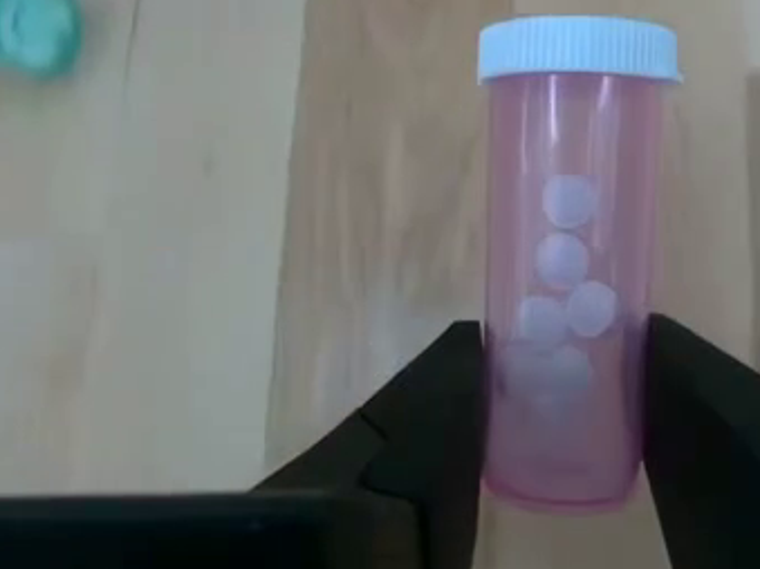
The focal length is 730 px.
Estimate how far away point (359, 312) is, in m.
0.141
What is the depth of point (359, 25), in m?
0.154
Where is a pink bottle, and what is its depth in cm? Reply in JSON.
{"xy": [577, 72], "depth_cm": 8.7}
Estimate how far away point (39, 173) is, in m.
0.165
